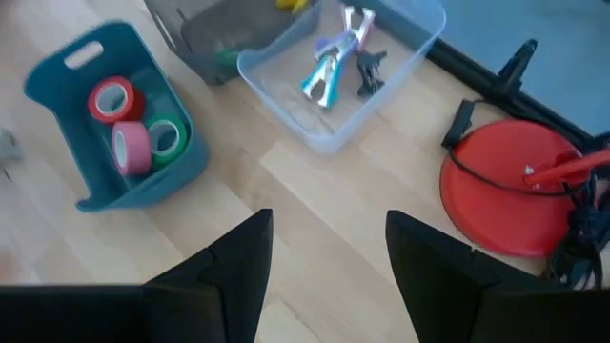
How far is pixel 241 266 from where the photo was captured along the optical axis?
0.224 feet

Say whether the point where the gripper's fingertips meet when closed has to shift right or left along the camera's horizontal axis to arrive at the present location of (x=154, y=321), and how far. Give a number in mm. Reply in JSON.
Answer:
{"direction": "left", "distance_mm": 28}

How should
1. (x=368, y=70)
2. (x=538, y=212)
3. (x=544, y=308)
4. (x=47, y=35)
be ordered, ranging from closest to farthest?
(x=544, y=308) → (x=538, y=212) → (x=368, y=70) → (x=47, y=35)

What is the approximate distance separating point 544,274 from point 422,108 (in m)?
0.22

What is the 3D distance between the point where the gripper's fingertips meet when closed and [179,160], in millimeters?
247

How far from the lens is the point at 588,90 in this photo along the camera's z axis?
122.3 centimetres

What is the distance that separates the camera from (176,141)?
36.9cm

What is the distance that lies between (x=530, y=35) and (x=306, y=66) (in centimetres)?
140.1

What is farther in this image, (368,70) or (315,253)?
(368,70)

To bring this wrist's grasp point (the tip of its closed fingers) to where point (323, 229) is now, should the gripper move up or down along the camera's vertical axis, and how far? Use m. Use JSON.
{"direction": "down", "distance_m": 0.048}

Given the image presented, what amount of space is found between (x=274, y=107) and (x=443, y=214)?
22.6 centimetres

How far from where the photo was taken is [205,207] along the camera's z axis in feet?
1.23

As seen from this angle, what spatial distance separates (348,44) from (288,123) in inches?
4.82

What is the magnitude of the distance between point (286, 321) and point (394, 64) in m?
0.33

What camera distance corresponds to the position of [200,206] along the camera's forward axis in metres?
0.38

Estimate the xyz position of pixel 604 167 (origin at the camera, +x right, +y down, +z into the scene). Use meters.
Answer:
(0.237, -0.003, 0.241)

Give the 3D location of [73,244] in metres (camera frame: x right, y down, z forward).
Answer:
(-0.284, 0.091, 0.379)

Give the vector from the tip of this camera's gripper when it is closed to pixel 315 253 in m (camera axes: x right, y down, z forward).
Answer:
(0.002, 0.075, 0.239)

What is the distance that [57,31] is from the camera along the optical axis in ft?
1.52

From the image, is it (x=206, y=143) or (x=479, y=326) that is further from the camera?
(x=206, y=143)

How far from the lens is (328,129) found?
15.02 inches

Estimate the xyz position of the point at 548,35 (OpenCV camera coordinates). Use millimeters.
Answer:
(1042, -573, 1302)

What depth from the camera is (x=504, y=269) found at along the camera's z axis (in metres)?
0.07

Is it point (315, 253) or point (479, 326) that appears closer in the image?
point (479, 326)

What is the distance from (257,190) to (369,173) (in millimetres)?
134

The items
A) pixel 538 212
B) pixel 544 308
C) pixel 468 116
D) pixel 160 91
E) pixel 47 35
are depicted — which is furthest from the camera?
pixel 47 35

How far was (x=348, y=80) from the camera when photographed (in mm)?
392
